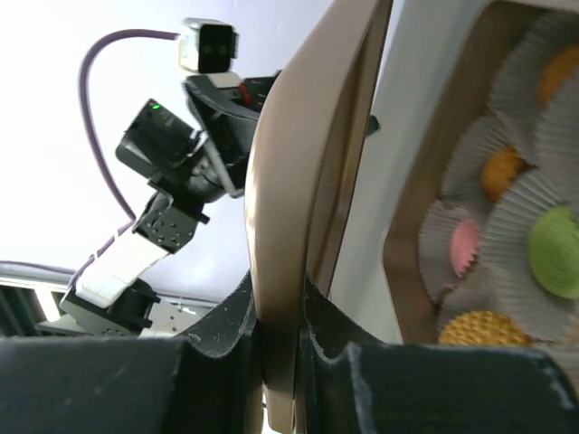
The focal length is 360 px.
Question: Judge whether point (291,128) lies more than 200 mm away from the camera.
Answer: no

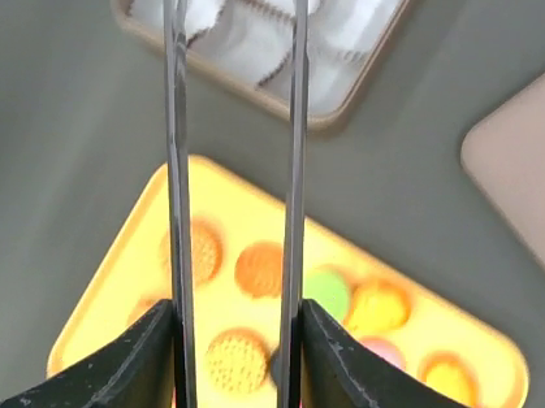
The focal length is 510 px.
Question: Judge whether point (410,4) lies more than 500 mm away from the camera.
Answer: no

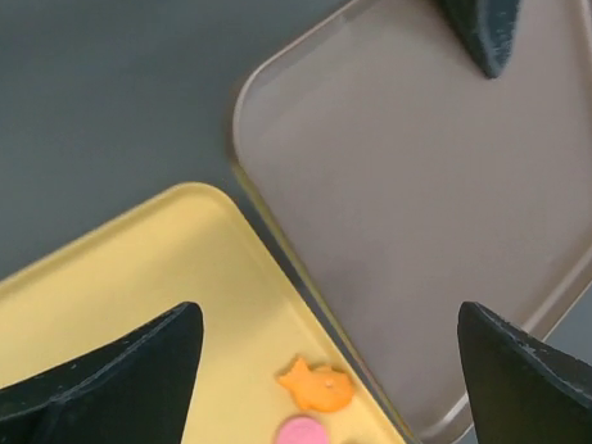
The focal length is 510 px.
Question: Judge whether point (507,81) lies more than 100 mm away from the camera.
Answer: yes

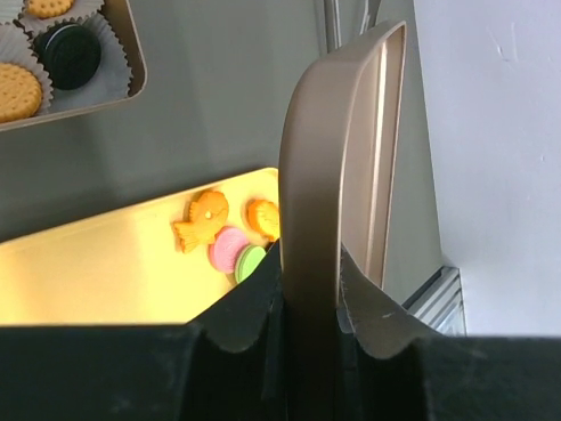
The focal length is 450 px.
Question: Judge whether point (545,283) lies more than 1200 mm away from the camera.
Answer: no

